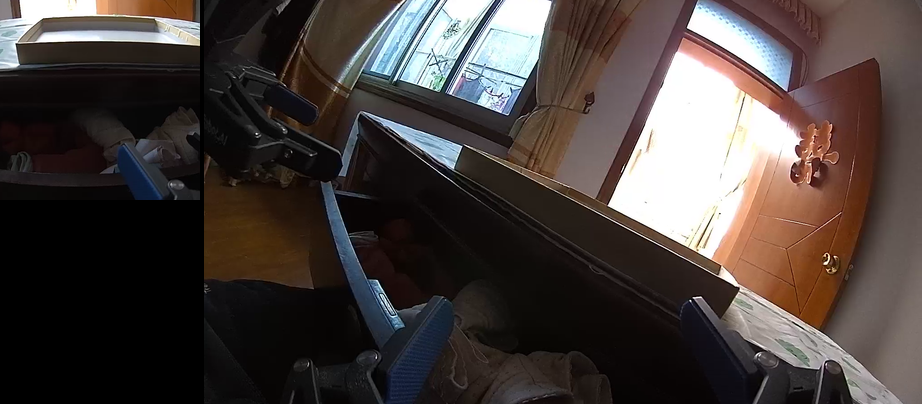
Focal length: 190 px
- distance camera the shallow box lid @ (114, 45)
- roughly 220 mm
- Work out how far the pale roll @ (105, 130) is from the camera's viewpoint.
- roughly 234 mm
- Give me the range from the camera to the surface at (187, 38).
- roughly 324 mm
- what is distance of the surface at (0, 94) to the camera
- roughly 217 mm
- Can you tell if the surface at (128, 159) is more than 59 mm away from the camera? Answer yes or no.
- yes
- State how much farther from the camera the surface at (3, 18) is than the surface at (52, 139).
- roughly 758 mm
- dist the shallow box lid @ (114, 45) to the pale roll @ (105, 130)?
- roughly 100 mm
